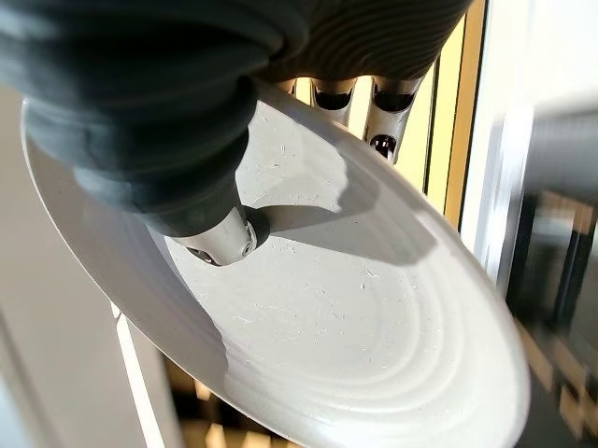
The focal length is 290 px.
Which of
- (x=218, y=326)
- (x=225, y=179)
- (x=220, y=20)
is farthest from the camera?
(x=218, y=326)

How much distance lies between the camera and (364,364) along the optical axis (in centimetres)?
14.5

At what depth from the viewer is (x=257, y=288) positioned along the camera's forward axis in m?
0.160

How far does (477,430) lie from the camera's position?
103mm

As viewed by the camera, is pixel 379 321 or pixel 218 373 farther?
pixel 218 373

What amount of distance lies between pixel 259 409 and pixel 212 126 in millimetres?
183

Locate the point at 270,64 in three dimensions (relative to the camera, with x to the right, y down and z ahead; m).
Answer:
(-0.003, -0.038, 0.064)

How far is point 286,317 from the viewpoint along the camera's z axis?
16.2 centimetres

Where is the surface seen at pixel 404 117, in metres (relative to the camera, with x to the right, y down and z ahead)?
(0.046, -0.047, 0.115)

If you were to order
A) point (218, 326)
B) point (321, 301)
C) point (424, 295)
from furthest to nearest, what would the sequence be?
point (218, 326)
point (321, 301)
point (424, 295)

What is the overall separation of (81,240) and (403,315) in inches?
6.37

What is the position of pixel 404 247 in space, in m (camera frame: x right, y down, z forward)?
(0.036, 0.003, 0.090)

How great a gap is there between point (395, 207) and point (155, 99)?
0.057 m

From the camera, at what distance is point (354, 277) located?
119 millimetres

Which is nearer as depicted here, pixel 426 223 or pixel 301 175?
pixel 426 223

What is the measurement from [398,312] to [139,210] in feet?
0.317

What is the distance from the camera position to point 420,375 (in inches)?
4.72

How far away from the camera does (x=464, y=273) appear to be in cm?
7.6

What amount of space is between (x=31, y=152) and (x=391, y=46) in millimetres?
135

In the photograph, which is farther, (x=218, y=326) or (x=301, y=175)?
(x=218, y=326)

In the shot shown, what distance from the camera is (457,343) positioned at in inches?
3.82

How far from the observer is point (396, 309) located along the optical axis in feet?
0.371

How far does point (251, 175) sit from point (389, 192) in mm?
58
